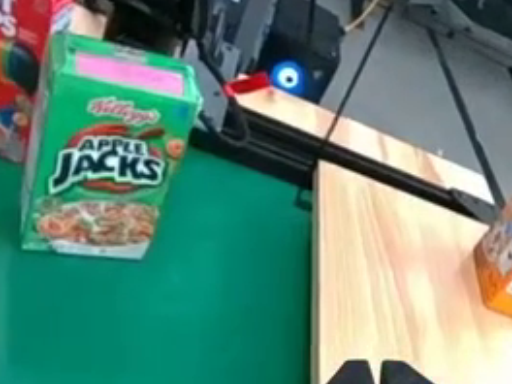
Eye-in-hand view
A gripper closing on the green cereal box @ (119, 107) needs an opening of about 7.5 cm.
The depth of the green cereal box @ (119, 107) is 32.1 cm.
